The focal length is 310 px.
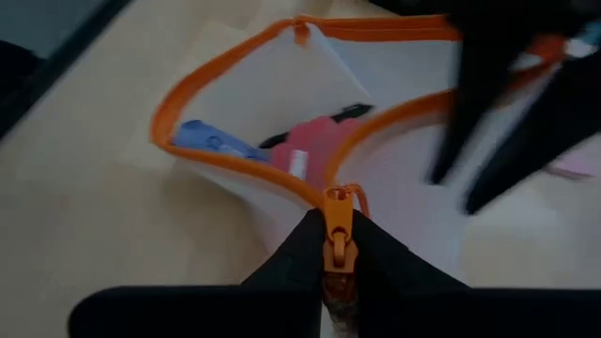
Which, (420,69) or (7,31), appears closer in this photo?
(7,31)

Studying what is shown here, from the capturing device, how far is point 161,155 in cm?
25.6

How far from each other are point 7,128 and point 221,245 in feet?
0.612

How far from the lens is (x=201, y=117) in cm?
27.3

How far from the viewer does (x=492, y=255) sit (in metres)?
0.308

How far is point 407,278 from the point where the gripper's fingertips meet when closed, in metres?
0.050

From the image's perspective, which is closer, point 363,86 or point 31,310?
point 31,310

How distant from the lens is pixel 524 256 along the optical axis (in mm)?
319

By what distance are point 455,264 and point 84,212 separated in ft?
1.046

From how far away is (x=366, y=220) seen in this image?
9.4 cm

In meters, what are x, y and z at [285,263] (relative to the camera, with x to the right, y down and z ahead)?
(-0.004, 0.020, 0.066)

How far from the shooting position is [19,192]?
8.45 inches

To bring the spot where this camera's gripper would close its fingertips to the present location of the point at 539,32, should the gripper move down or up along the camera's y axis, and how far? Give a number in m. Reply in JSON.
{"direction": "up", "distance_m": 0.063}

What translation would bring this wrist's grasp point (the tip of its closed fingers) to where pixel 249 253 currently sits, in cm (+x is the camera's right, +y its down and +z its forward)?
(-5.3, 4.7, 13.2)

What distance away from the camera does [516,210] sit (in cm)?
34.6

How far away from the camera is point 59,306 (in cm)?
19.3

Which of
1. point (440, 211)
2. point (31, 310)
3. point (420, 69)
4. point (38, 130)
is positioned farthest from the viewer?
point (420, 69)

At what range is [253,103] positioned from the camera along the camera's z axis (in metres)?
0.294

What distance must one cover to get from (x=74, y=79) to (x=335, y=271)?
303 mm

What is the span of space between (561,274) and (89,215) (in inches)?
17.71

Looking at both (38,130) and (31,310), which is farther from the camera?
(38,130)

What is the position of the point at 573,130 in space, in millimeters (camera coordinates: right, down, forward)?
(91, -14, 102)

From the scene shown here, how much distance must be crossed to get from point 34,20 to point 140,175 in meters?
0.189

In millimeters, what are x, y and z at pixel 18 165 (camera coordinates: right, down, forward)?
(-210, -4, 222)

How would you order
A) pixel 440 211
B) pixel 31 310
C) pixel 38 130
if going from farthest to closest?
pixel 440 211 > pixel 38 130 > pixel 31 310

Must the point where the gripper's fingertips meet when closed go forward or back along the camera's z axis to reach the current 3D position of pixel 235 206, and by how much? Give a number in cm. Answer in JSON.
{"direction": "forward", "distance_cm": 14.6}

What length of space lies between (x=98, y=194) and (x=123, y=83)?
0.110m
